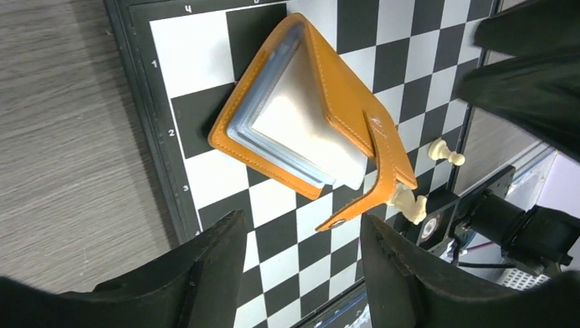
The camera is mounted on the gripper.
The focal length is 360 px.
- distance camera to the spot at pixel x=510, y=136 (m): 0.520
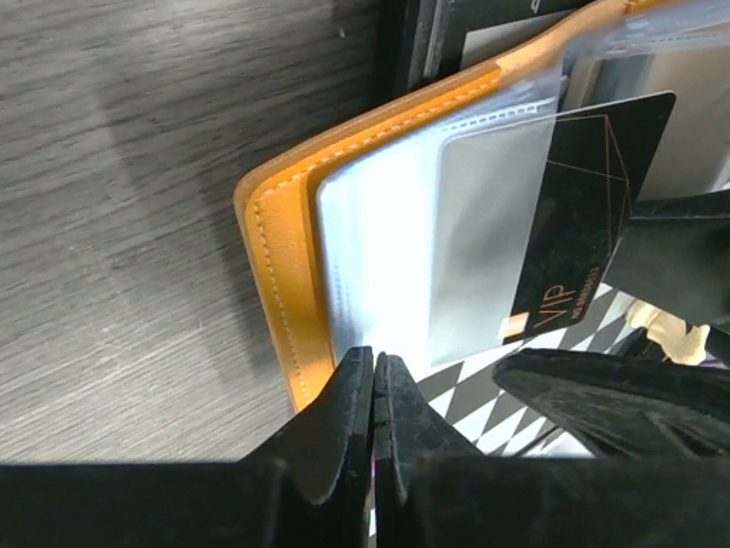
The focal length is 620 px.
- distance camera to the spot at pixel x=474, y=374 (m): 0.240
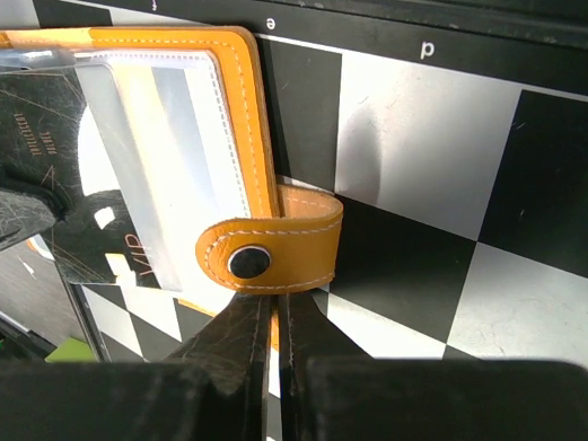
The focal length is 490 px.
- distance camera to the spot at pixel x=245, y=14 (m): 0.109
